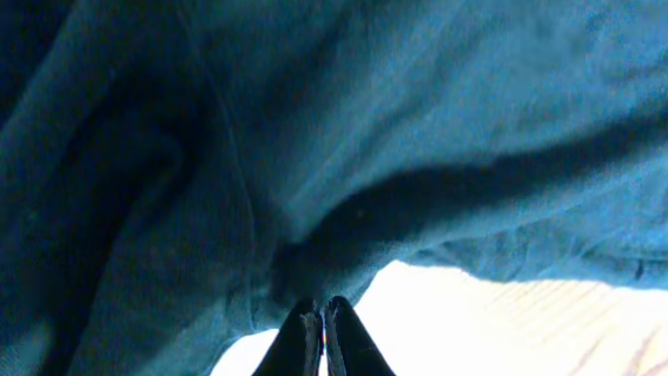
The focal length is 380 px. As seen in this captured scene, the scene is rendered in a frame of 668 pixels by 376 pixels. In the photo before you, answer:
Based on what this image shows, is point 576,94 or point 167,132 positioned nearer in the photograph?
point 167,132

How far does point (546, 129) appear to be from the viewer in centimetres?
15.3

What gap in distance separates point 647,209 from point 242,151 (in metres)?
0.199

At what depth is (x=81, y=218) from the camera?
9.3 cm

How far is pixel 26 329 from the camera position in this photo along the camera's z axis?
3.62 inches

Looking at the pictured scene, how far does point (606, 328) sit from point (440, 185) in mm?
142

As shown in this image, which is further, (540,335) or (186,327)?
(540,335)

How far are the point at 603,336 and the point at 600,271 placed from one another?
0.045 m

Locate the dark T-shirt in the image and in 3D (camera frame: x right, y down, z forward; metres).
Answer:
(416, 86), at (0.027, -0.033, 0.125)

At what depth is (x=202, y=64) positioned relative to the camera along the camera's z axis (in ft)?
0.325

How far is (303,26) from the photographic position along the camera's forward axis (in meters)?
0.106

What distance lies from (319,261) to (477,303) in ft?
0.257

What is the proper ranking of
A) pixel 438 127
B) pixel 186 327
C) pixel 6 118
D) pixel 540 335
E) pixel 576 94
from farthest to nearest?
pixel 540 335
pixel 576 94
pixel 438 127
pixel 186 327
pixel 6 118

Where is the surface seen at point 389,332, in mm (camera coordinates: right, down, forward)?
(20, 53, 141)

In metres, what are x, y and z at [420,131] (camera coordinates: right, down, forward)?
(0.029, -0.019, 0.128)

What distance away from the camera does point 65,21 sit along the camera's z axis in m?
0.084

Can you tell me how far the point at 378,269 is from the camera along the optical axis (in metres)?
0.125

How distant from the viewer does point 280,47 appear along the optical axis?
0.105m
